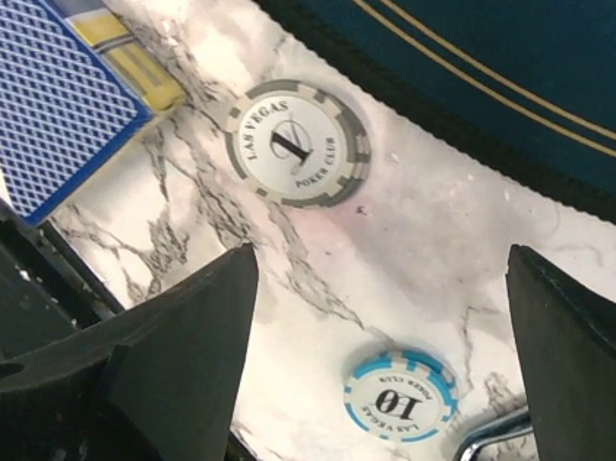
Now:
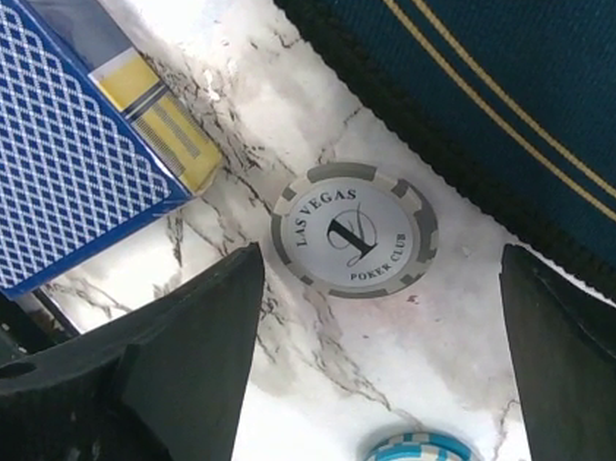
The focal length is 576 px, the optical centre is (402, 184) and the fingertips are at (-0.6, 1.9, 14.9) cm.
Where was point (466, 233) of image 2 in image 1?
[391, 139]
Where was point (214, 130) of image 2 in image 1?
[176, 72]
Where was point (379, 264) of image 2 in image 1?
[317, 169]
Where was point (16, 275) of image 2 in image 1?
[32, 204]
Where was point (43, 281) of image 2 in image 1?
[53, 210]
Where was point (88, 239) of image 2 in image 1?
[81, 163]
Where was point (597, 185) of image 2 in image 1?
[485, 73]
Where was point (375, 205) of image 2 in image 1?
[303, 113]
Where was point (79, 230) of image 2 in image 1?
[74, 156]
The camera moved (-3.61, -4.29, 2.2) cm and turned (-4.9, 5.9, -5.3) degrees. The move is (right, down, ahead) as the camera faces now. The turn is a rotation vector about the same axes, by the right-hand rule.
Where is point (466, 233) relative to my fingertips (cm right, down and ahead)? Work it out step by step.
Same point in image 1: (391, 139)
Lens distortion: small
With the camera's turn undone = (391, 139) rotated by (4.9, -5.9, 5.3) degrees = (338, 85)
Parallax in y = 85 - 233 = -148 px
Pixels from centre = 85 - 184 = -99 px
Depth = (focal length * move down - pixels from centre * move ahead) / parallax = (576 * (-4.29) - (-99) * 2.2) / (-148) = (-2471.04 - (-217.8)) / (-148) = -2253.24 / (-148) = 15.2 cm
Right of the camera = (x - centre x) * depth / focal length = (466 - 402) * 15.2 / 576 = 1.7 cm
Down from the camera = (y - centre y) * depth / focal length = (233 - 184) * 15.2 / 576 = 1.3 cm
From the fingertips = (right, down, depth) - fingertips = (1.7, 1.3, 15.2) - (-0.6, 1.9, 14.9) = (2.3, -0.6, 0.3) cm
Would the fingertips close on that exact spot? maybe
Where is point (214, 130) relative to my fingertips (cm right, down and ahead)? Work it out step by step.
Same point in image 1: (176, 72)
Lens distortion: small
With the camera's turn undone = (176, 72) rotated by (4.9, -5.9, 5.3) degrees = (113, -12)
Parallax in y = -12 - 130 = -142 px
Pixels from centre = -12 - 184 = -196 px
Depth = (focal length * move down - pixels from centre * move ahead) / parallax = (576 * (-4.29) - (-196) * 2.2) / (-142) = (-2471.04 - (-431.2)) / (-142) = -2039.84 / (-142) = 14.4 cm
Right of the camera = (x - centre x) * depth / focal length = (214 - 402) * 14.4 / 576 = -4.7 cm
Down from the camera = (y - centre y) * depth / focal length = (130 - 184) * 14.4 / 576 = -1.4 cm
From the fingertips = (right, down, depth) - fingertips = (-4.7, -1.4, 14.4) - (-0.6, 1.9, 14.9) = (-4.1, -3.3, -0.5) cm
Would the fingertips close on that exact spot? no
